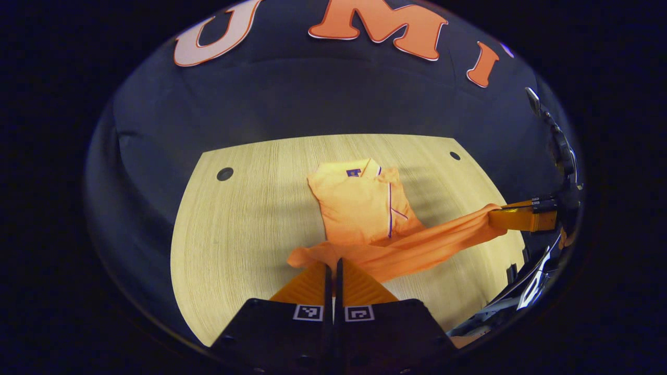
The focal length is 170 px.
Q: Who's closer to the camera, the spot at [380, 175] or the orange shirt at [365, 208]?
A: The orange shirt at [365, 208]
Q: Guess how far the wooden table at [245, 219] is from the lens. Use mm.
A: 319 mm
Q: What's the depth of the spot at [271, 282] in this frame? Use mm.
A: 237 mm
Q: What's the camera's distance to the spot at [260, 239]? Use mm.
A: 290 mm
